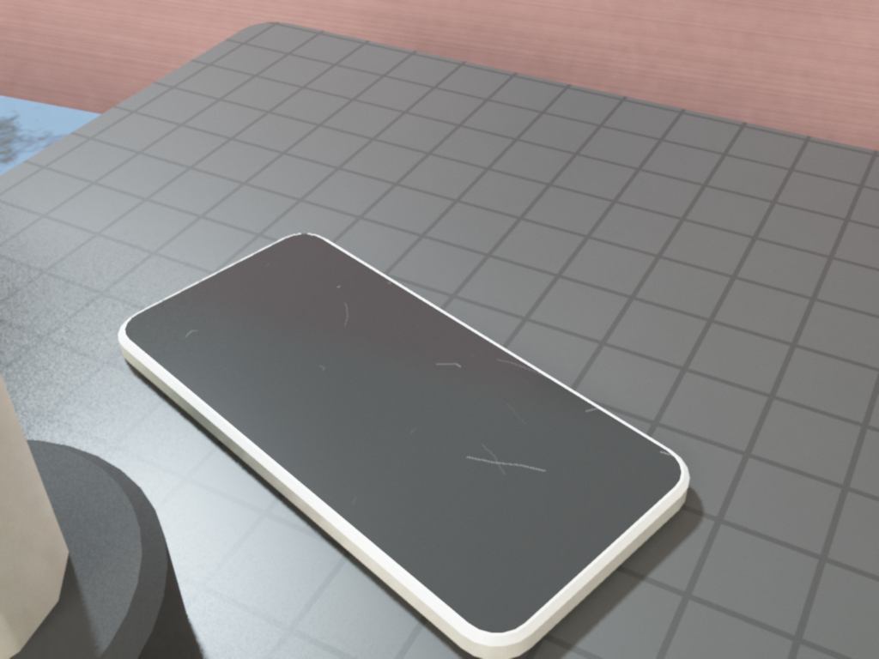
Checking the spot at pixel (503, 642) against the phone at (410, 438), the one with less depth is the spot at pixel (503, 642).
Relative to the camera, the spot at pixel (598, 329) sits at a depth of 0.297 meters.
Between the spot at pixel (263, 306) and the spot at pixel (679, 589), the greater distance from the camera belongs to the spot at pixel (263, 306).
The camera sees the spot at pixel (189, 238) at a depth of 0.336 meters.
The distance from the camera to the spot at pixel (78, 650) is 0.177 meters.
Relative to the camera, the spot at pixel (94, 578) sits at a depth of 0.189 meters.
A string stretched from the spot at pixel (78, 650) to the phone at (410, 438) would measure 0.098 meters.
